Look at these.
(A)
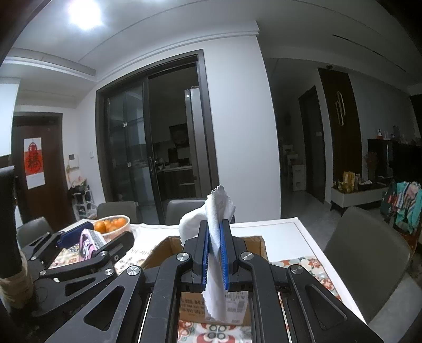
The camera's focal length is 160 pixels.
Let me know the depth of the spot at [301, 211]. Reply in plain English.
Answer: The depth of the spot at [301, 211] is 2.29 metres.
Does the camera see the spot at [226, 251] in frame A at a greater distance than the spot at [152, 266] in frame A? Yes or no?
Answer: no
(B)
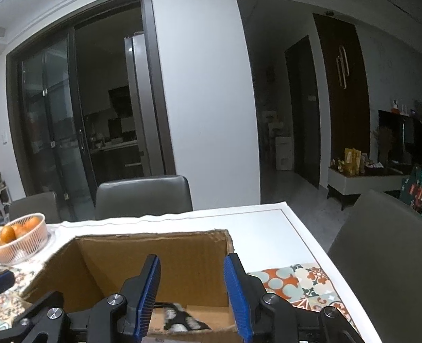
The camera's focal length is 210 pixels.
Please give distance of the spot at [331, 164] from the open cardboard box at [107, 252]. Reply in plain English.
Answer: The Euclidean distance from the spot at [331, 164] to the open cardboard box at [107, 252] measures 2.51 metres.
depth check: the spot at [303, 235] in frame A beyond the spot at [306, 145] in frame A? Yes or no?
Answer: no
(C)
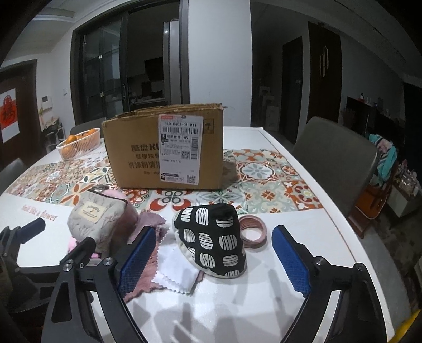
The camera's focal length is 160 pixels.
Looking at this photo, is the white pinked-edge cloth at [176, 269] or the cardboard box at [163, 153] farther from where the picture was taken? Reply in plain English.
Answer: Seen from the camera, of the white pinked-edge cloth at [176, 269] and the cardboard box at [163, 153] the further one is the cardboard box.
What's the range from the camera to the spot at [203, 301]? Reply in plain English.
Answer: The spot at [203, 301] has a depth from the camera of 0.14 metres.
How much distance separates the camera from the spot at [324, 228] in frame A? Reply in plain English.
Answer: Measured from the camera, the spot at [324, 228] in frame A is 1.65 metres away.
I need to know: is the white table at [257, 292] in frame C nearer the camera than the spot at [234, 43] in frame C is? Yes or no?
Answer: yes
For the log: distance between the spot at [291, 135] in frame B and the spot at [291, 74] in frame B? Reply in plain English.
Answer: Measured point to point, the spot at [291, 135] in frame B and the spot at [291, 74] in frame B are 1.03 metres apart.
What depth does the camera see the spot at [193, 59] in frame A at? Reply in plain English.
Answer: The depth of the spot at [193, 59] in frame A is 1.37 metres.
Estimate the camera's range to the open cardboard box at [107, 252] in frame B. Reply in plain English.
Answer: The range from the camera to the open cardboard box at [107, 252] in frame B is 0.25 metres.
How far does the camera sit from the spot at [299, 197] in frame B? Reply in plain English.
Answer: The depth of the spot at [299, 197] in frame B is 2.39 metres.
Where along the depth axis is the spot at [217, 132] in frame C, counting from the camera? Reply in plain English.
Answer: The spot at [217, 132] in frame C lies at roughly 0.25 metres from the camera.
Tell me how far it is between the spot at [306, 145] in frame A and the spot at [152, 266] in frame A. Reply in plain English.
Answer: Straight-line distance, the spot at [306, 145] in frame A to the spot at [152, 266] in frame A: 3.57 metres.
